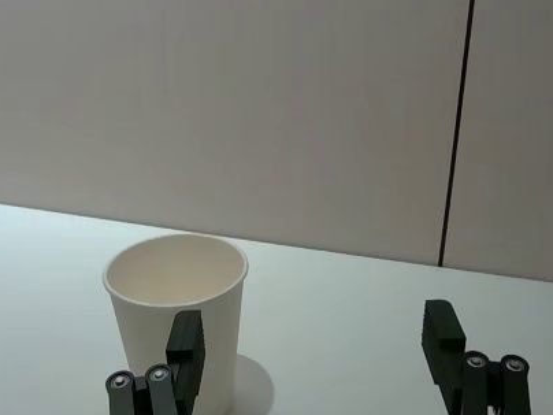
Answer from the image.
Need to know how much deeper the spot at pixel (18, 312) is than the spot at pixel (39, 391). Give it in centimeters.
7.9 cm

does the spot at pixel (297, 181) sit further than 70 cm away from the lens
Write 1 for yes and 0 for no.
0

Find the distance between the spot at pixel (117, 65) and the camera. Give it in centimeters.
56.6 cm

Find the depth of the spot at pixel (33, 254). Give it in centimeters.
59.2 cm

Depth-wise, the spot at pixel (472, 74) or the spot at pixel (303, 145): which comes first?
the spot at pixel (472, 74)

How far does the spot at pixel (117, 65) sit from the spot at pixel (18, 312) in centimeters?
26.1 cm

